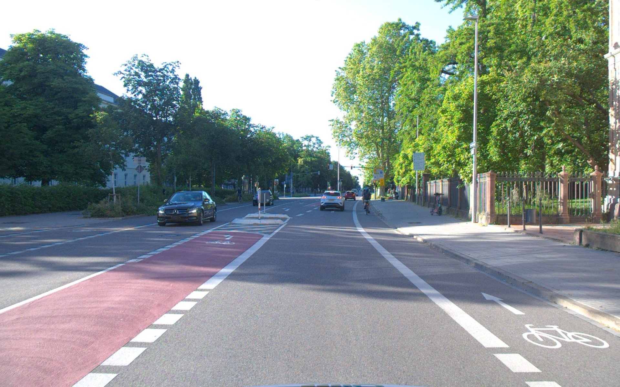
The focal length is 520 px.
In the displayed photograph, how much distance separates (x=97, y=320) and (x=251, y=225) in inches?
601

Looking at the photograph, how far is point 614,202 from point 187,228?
1666cm

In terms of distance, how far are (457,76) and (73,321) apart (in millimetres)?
27952

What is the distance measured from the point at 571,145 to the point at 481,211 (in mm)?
4422

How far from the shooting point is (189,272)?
9.17 metres

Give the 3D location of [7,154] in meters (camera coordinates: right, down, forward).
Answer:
(-19.79, -2.18, 33.55)

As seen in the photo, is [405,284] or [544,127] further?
[544,127]

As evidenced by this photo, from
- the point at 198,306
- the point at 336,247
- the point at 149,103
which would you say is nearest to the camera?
the point at 198,306

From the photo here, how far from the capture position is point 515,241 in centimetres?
1429

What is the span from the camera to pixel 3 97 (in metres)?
39.9

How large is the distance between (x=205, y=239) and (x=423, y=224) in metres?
10.7

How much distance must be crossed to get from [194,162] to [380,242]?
110 feet

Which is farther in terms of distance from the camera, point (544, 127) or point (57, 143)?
point (57, 143)

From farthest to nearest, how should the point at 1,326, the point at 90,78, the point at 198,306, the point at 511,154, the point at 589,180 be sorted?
the point at 90,78
the point at 511,154
the point at 589,180
the point at 198,306
the point at 1,326

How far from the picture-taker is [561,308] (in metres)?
6.75

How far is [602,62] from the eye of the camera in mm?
23397

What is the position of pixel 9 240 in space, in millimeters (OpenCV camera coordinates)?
(-9305, 1469, 15889)

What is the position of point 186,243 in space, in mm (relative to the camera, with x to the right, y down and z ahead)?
(-3475, 1360, 14101)

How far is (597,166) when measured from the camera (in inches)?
812

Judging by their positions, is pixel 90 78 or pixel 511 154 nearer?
pixel 511 154

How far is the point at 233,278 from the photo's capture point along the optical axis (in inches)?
344

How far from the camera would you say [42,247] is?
1314 cm

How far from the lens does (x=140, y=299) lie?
7.00m
